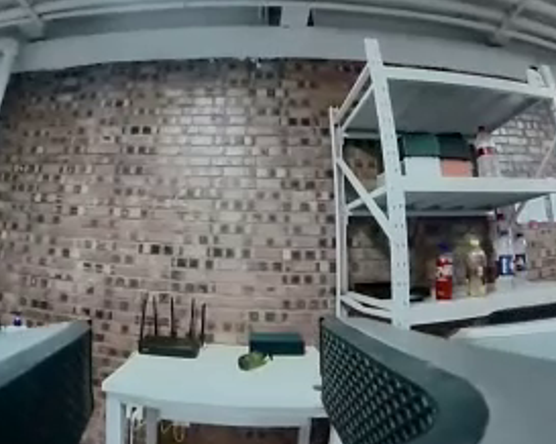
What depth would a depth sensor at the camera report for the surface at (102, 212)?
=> ~4.8 feet
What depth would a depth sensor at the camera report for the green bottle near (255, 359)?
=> ~3.8 feet
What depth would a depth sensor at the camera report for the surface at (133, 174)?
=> ~5.0 feet
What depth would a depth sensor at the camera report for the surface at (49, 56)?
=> ~5.0 feet
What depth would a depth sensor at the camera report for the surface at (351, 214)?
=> ~5.2 feet
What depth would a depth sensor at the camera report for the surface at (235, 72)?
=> ~5.5 feet
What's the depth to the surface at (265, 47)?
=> ~5.6 feet
